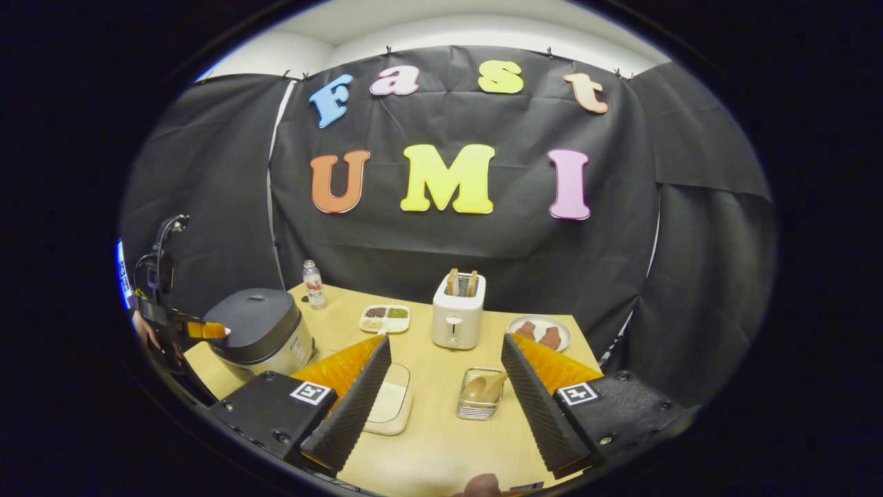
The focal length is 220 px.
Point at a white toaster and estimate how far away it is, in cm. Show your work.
Position in the image: (455, 308)
Edges: (433, 307), (480, 313)
Apparent size = sqrt((480 - 433)**2 + (313 - 307)**2) = 47 px
Actual size ~ 11.5 cm
Distance from the camera = focal length * actual size / apparent size = 220 * 11.5 / 47 = 53.8 cm
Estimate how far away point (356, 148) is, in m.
0.81
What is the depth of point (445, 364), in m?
0.48
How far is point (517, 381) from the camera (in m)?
0.10
